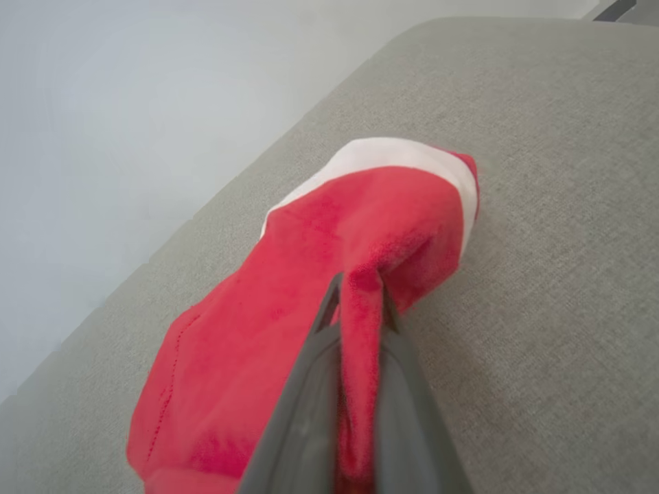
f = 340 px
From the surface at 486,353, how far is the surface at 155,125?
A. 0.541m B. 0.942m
A
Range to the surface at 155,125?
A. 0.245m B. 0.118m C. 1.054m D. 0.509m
D
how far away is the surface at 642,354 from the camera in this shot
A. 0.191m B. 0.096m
B
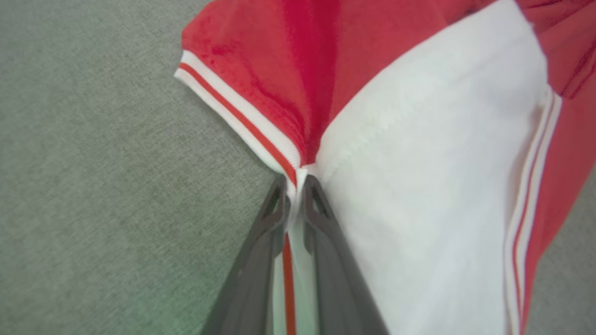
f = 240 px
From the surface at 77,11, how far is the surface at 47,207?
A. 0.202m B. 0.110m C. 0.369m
B
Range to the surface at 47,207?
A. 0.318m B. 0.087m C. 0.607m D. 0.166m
B
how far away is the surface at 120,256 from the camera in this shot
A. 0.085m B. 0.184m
A
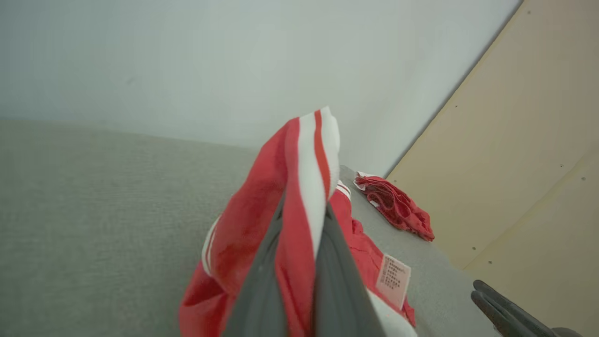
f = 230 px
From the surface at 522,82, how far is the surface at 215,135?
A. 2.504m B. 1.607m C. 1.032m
C
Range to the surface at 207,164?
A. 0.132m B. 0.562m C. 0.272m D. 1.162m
C
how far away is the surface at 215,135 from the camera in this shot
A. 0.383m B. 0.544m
B
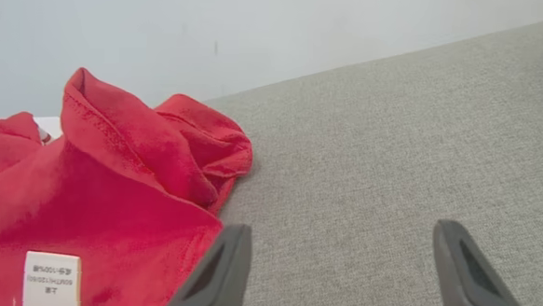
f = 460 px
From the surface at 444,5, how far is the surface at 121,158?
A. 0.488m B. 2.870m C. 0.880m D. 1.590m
A
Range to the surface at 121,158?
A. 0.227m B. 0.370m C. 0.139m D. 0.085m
A
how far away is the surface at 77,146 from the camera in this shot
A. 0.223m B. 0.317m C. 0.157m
A
